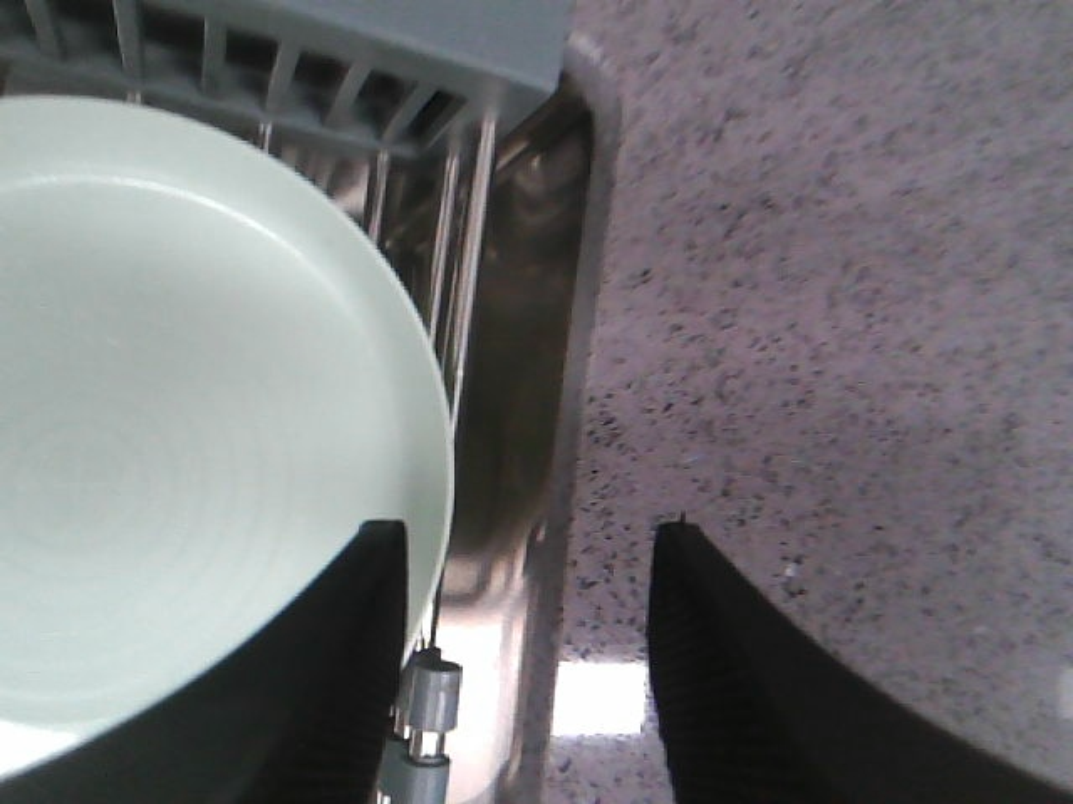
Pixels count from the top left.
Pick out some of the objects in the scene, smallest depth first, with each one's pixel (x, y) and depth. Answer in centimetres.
1. gray plastic utensil holder: [398, 77]; 20.3 cm
2. white plate: [212, 377]; 21.4 cm
3. metal dish rack: [399, 113]; 21.5 cm

